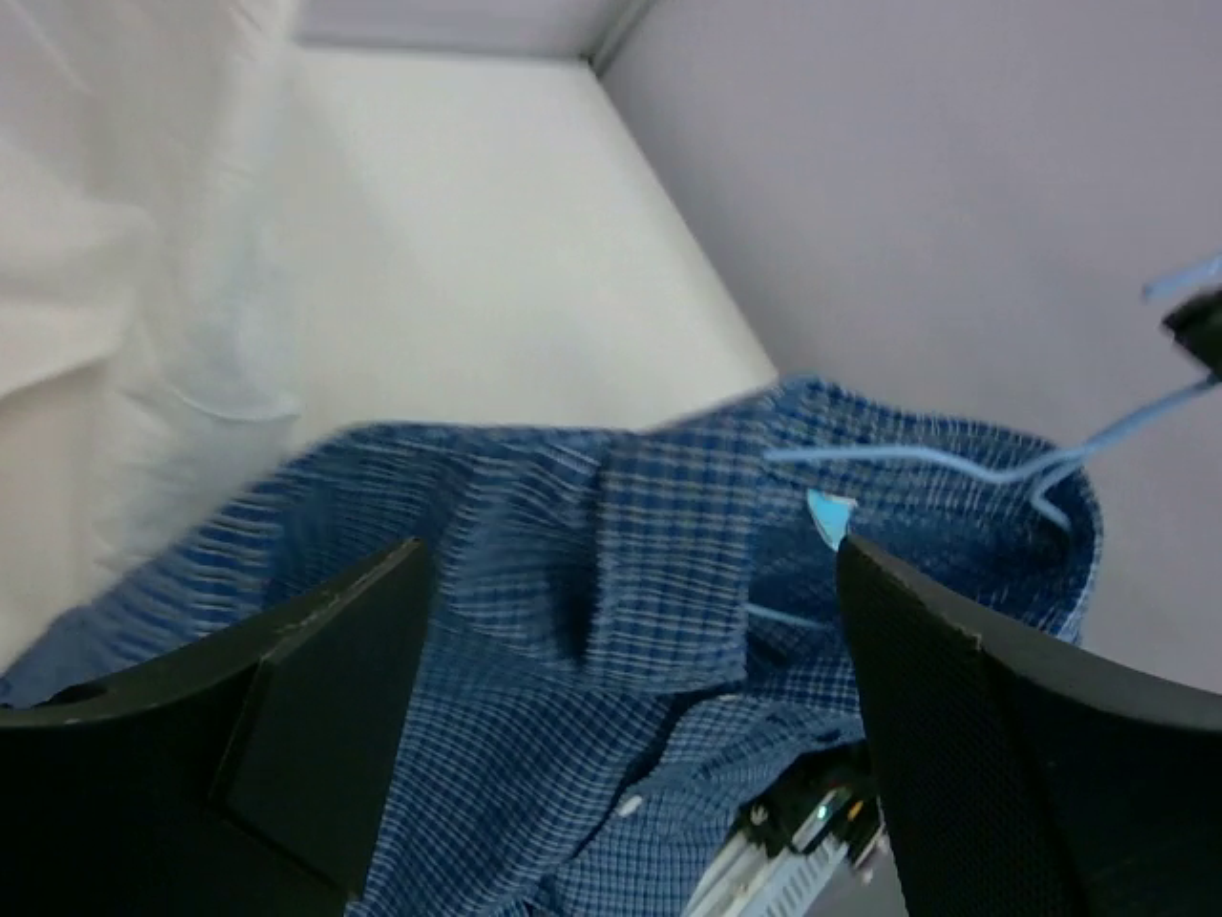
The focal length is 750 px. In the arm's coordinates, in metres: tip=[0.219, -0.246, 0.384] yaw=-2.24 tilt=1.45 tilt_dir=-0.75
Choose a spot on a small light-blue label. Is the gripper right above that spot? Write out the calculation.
Small light-blue label: at (831, 518)
Spot straight below the gripper: (274, 786)
Gap right in the image ≈ 0.104 m
Gap up in the image ≈ 0.053 m
Image right, in the arm's axes = (cos(yaw), sin(yaw)) = (cos(-2.24), sin(-2.24)) = (-0.620, -0.784)
Image up, in the arm's axes = (-sin(yaw), cos(yaw)) = (0.784, -0.620)
Move = gap right · image right + gap up · image up = 0.104 · (-0.620, -0.784) + 0.053 · (0.784, -0.620) = (-0.023, -0.114) m
Target = tip + move = (0.219, -0.246) + (-0.023, -0.114) = (0.196, -0.360) m
Length of the move = √((-0.023)² + (-0.114)²) = 0.116 m
Lined up (within 0.02 m)? 0.116 ≥ 0.02, so no
